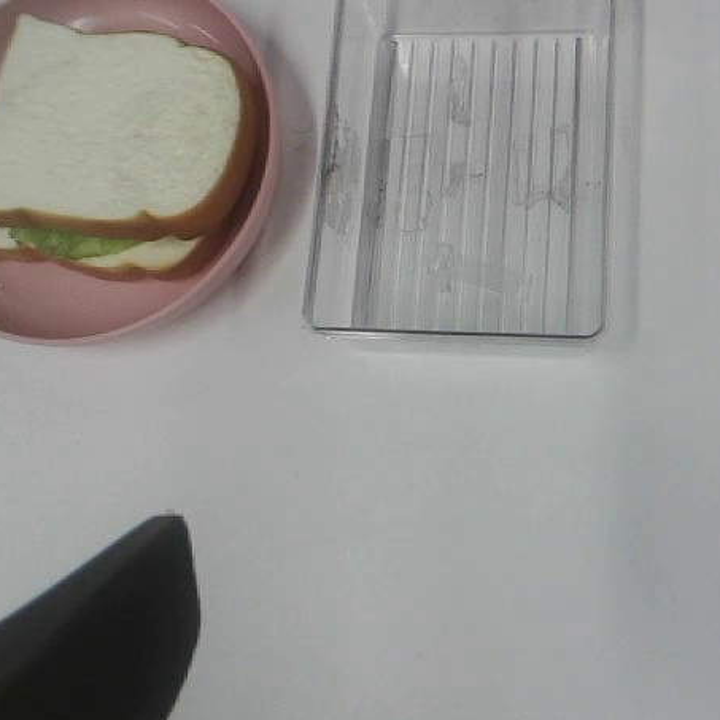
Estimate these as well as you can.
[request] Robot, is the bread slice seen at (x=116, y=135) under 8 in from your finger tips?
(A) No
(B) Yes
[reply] A
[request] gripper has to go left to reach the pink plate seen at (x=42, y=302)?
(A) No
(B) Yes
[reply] B
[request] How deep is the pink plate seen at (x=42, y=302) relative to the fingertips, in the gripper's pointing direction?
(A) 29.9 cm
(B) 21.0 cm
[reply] A
